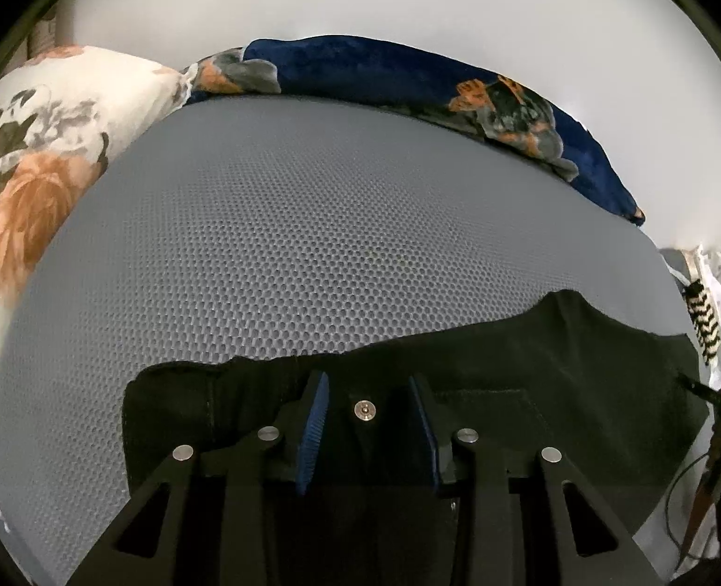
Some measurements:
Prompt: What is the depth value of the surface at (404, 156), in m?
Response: 0.29 m

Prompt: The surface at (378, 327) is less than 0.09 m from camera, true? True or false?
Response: false

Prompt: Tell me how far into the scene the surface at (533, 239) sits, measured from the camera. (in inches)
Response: 10 in

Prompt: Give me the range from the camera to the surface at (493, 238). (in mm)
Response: 245 mm

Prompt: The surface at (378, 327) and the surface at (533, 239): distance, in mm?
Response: 215 mm

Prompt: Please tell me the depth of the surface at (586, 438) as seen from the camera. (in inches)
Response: 5 in

